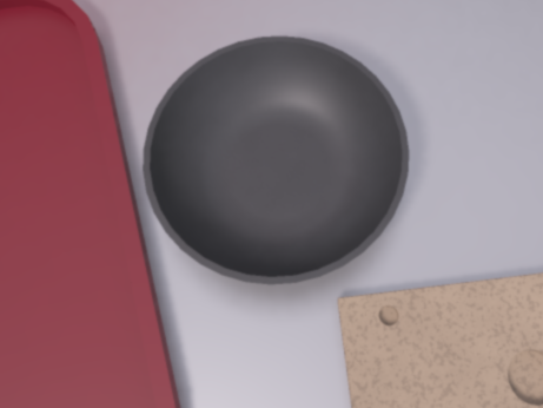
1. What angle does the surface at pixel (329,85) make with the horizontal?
47 degrees
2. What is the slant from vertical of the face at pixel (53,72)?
90 degrees
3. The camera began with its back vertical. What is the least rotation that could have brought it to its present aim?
73 degrees
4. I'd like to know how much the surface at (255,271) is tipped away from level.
58 degrees
